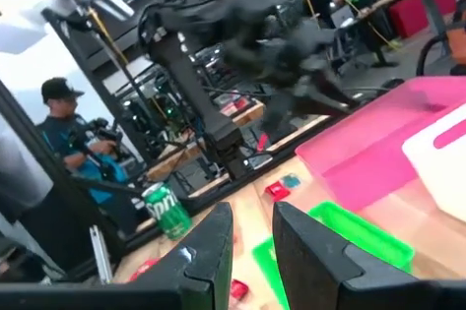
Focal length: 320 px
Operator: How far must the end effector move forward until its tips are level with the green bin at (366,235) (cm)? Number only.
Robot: 17.7
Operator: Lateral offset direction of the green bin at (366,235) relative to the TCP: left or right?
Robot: right
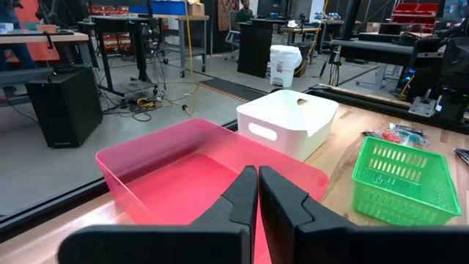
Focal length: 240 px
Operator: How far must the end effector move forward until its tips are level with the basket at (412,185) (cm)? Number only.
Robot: 23.4
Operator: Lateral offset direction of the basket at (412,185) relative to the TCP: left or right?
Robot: right
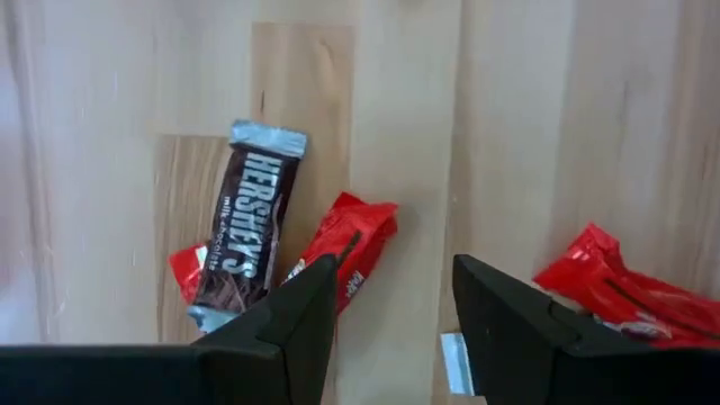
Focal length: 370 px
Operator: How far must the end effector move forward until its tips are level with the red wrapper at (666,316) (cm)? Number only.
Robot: 3.0
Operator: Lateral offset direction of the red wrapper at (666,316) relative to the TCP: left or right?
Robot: right
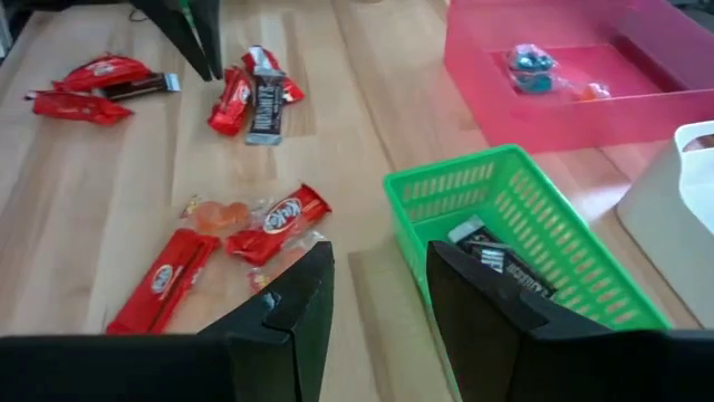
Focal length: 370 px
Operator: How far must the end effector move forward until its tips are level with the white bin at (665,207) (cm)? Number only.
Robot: 14.6
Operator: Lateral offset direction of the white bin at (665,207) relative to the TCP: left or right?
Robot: right
